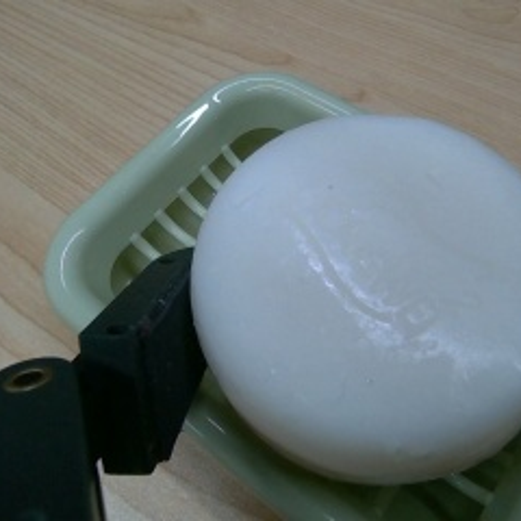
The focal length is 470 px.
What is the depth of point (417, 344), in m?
0.065
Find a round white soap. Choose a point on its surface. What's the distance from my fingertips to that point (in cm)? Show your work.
Where the fingertips would meet: at (368, 287), depth ≈ 11.2 cm
Round white soap: at (385, 287), depth ≈ 6.8 cm
Forward = object depth − fingertip depth = 6.8 − 11.2 = -4.4 cm
Right of the fingertips ≈ -0.1 cm
Down from the fingertips ≈ -0.3 cm
Total distance = √(forward² + right² + down²) = √((-4.4)² + (-0.1)² + (-0.3)²) = 4.4 cm
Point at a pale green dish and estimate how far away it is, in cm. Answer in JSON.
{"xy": [135, 222], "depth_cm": 11.9}
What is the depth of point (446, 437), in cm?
6.2
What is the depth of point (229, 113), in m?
0.126
